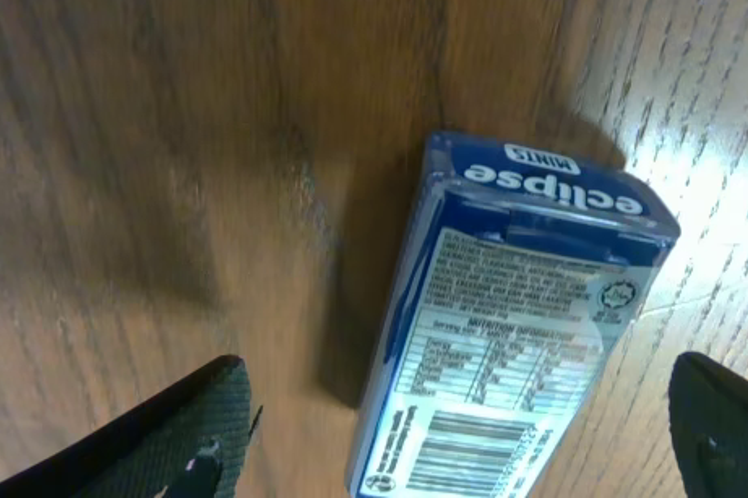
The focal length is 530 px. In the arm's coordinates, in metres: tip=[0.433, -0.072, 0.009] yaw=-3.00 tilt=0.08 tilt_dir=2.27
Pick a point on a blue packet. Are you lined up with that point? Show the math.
Blue packet: pixel (542, 232)
Spot straight below the gripper: (451, 396)
Offset right in the image: about 0.012 m
Offset up in the image: about 0.039 m
Image right, in the arm's axes = (cos(yaw), sin(yaw)) = (cos(-3.00), sin(-3.00)) = (-0.990, -0.141)
Image up, in the arm's axes = (-sin(yaw), cos(yaw)) = (0.141, -0.990)
Move = offset right * image right + offset up * image up = 0.012 * (-0.990, -0.141) + 0.039 * (0.141, -0.990) = (-0.006, -0.040) m
Target = tip + move = (0.433, -0.072) + (-0.006, -0.040) = (0.427, -0.112) m
Distance to move = sqrt((-0.006)^2 + (-0.040)^2) = 0.040 m
Lined up (within 0.02 m)? 0.040 >= 0.02, so no
